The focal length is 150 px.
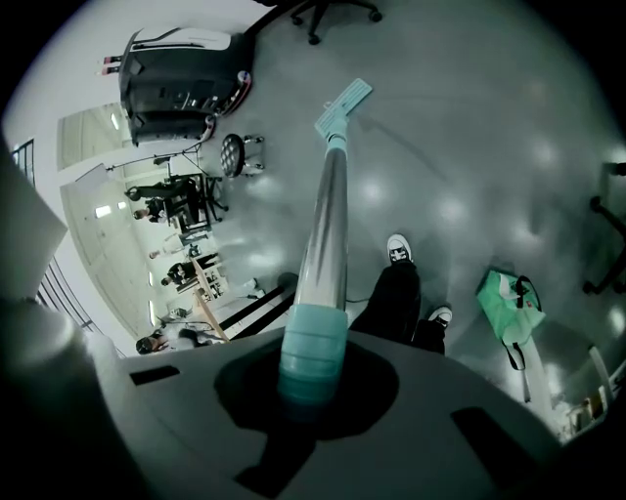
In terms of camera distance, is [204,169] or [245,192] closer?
[245,192]

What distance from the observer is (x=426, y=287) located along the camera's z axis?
0.654m

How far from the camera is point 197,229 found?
2318mm

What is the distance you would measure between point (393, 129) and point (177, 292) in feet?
18.290

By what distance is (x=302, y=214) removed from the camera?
101.0 cm

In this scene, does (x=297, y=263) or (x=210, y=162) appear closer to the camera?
(x=297, y=263)

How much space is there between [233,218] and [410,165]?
1.887m

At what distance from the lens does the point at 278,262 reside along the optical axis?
4.657ft

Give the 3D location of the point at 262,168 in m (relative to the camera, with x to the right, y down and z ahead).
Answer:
(-0.402, -0.665, 1.060)

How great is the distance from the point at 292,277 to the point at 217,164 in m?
1.753

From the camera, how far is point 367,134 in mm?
578

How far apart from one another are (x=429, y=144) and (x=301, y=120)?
728 millimetres

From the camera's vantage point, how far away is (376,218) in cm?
71.6

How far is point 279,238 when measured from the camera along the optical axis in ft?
4.181

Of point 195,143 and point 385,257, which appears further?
point 195,143

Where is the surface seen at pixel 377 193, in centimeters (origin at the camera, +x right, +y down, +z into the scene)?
(31.7, -28.3, 66.7)

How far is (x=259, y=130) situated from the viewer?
95.7 centimetres
